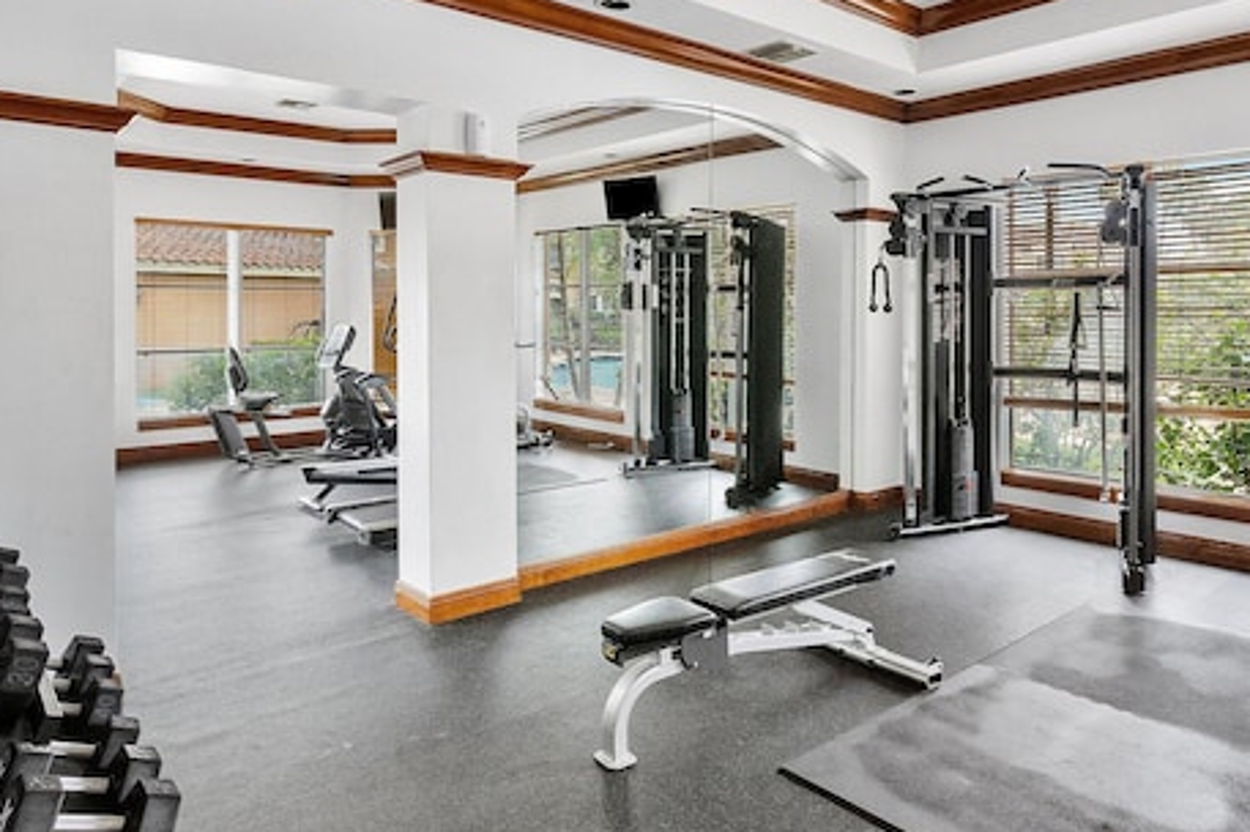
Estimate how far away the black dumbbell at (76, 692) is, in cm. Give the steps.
Opposite edges: (77, 635), (77, 737)
Physical size ≈ 21.4 cm
Apparent size = 737 − 635 = 102 px
Focal length ≈ 870 px
Distance from the camera = focal length × physical size ÷ apparent size = 870 × 21.4 ÷ 102 = 182.5 cm
